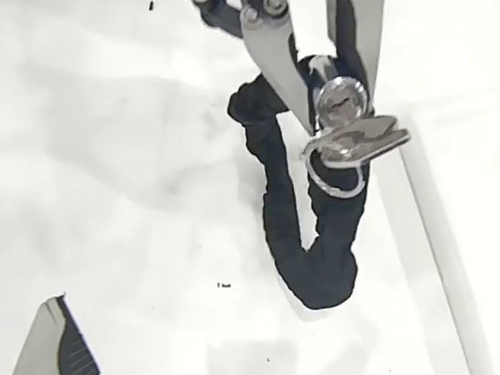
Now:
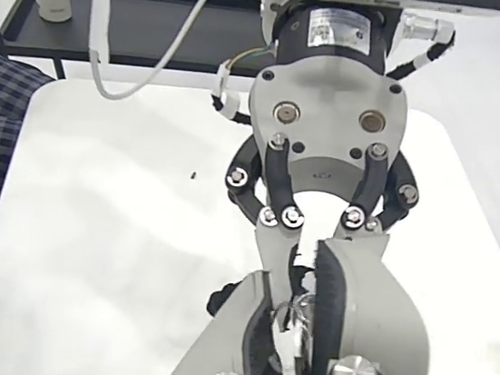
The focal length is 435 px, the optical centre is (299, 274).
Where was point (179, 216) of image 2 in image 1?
[145, 61]
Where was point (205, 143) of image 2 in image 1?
out of view
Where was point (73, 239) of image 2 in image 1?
[41, 112]
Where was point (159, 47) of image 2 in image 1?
out of view
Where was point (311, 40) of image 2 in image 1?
out of view
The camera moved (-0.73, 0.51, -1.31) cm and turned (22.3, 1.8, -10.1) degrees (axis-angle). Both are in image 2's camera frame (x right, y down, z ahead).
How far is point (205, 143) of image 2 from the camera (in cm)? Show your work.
Same point in image 1: out of view, so can't triangulate
Depth ≈ 57.4 cm
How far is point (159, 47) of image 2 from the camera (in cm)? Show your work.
Same point in image 1: out of view, so can't triangulate
Depth ≈ 101.8 cm
